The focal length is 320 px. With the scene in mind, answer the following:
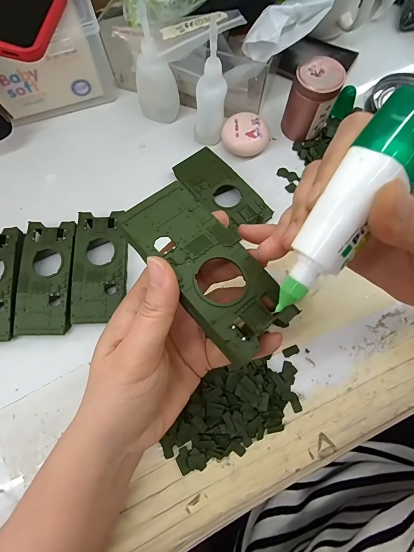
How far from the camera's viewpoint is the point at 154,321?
0.159m

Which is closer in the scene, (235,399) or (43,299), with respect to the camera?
(235,399)

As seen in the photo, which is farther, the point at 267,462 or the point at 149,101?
the point at 149,101

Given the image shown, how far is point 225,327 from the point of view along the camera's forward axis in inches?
6.37

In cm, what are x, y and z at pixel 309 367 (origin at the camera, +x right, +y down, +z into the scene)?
(8.8, 7.9, 27.3)

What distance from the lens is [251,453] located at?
25.1cm

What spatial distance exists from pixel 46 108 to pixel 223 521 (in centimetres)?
43.3

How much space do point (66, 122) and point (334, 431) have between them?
0.415 m

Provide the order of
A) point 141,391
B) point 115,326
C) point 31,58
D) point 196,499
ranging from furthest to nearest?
point 31,58 > point 196,499 > point 115,326 > point 141,391

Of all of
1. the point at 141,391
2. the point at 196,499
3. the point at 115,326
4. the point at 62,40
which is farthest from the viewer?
the point at 62,40

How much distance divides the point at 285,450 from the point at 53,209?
301mm

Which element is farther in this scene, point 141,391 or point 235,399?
point 235,399

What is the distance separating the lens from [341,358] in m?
0.276

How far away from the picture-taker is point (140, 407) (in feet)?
0.531

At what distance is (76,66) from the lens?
0.323 m

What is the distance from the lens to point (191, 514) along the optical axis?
23.5 cm

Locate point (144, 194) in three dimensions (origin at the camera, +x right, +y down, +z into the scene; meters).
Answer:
(-0.062, -0.081, 0.315)

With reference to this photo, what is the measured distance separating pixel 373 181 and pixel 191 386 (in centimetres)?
15.2

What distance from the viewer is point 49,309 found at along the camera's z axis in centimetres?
27.4

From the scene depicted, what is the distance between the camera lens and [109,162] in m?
0.344

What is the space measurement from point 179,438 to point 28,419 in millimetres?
128

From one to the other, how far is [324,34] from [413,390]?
412 millimetres

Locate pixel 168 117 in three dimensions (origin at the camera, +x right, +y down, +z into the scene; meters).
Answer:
(-0.043, -0.175, 0.353)
